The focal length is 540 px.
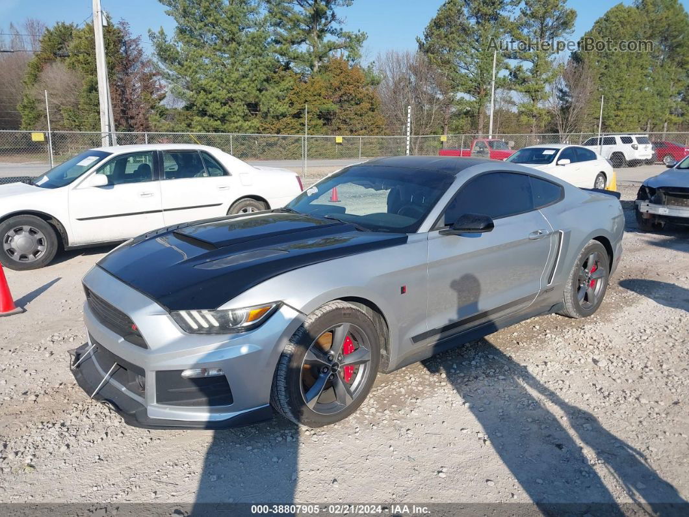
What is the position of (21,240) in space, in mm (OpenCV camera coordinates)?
(-4178, -227, 7035)

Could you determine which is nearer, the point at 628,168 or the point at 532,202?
the point at 532,202

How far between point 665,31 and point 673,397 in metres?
64.7

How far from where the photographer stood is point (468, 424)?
3.48 metres

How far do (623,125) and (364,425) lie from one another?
5669cm

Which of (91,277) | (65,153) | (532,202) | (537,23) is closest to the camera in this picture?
(91,277)

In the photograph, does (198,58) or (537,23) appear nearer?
(198,58)

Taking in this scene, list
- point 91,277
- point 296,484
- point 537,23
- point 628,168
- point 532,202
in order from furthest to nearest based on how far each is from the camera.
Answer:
point 537,23
point 628,168
point 532,202
point 91,277
point 296,484

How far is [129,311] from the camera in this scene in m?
3.02

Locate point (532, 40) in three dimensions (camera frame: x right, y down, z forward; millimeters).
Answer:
(16081, -18671, 46688)

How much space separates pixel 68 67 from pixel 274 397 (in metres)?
44.5

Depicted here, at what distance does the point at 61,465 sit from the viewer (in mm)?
3049

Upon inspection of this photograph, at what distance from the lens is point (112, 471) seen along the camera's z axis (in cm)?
299

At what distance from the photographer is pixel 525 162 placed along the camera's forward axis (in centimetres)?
1468

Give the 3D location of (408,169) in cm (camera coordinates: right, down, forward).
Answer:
(53, -74, 450)

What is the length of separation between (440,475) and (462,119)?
4685 cm

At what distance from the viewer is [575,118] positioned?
48344mm

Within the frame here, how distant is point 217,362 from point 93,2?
51.5 ft

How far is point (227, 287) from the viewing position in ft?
9.90

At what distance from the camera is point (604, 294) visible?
5805 mm

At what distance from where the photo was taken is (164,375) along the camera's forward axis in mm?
2912

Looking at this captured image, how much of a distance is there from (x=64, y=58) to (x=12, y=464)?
161ft

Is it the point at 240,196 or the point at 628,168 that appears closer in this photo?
the point at 240,196
